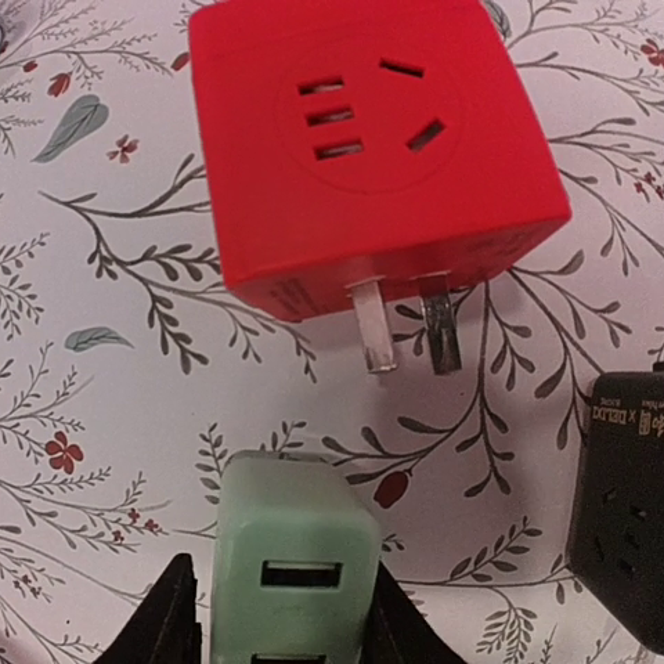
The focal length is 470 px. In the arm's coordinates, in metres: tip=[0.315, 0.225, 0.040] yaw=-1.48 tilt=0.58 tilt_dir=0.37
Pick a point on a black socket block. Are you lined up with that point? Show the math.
Black socket block: pixel (645, 513)
Spot straight below the gripper: (271, 573)
Error right in the image ≈ 0.080 m
Error up in the image ≈ 0.011 m
Image right, in the arm's axes = (cos(yaw), sin(yaw)) = (cos(-1.48), sin(-1.48)) = (0.091, -0.996)
Image up, in the arm's axes = (-sin(yaw), cos(yaw)) = (0.996, 0.091)
Move = error right × image right + error up × image up = 0.080 × (0.091, -0.996) + 0.011 × (0.996, 0.091) = (0.018, -0.079) m
Target = tip + move = (0.315, 0.225) + (0.018, -0.079) = (0.333, 0.146) m
Length of the move = √(0.018² + (-0.079)²) = 0.081 m
Lined up (within 0.02 m)? 0.081 ≥ 0.02, so no
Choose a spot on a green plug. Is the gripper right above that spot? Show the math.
Green plug: pixel (291, 547)
Spot straight below the gripper: (271, 573)
Error right in the image ≈ 0.008 m
Error up in the image ≈ 0.016 m
Image right, in the arm's axes = (cos(yaw), sin(yaw)) = (cos(-1.48), sin(-1.48)) = (0.091, -0.996)
Image up, in the arm's axes = (-sin(yaw), cos(yaw)) = (0.996, 0.091)
Move = error right × image right + error up × image up = 0.008 × (0.091, -0.996) + 0.016 × (0.996, 0.091) = (0.017, -0.007) m
Target = tip + move = (0.315, 0.225) + (0.017, -0.007) = (0.332, 0.218) m
Length of the move = √(0.017² + (-0.007)²) = 0.018 m
Lined up (within 0.02 m)? 0.018 < 0.02, so yes
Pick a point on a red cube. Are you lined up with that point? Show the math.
Red cube: pixel (368, 154)
Spot straight below the gripper: (271, 573)
Error right in the image ≈ 0.022 m
Error up in the image ≈ 0.076 m
Image right, in the arm's axes = (cos(yaw), sin(yaw)) = (cos(-1.48), sin(-1.48)) = (0.091, -0.996)
Image up, in the arm's axes = (-sin(yaw), cos(yaw)) = (0.996, 0.091)
Move = error right × image right + error up × image up = 0.022 × (0.091, -0.996) + 0.076 × (0.996, 0.091) = (0.078, -0.015) m
Target = tip + move = (0.315, 0.225) + (0.078, -0.015) = (0.393, 0.210) m
Length of the move = √(0.078² + (-0.015)²) = 0.079 m
Lined up (within 0.02 m)? 0.079 ≥ 0.02, so no
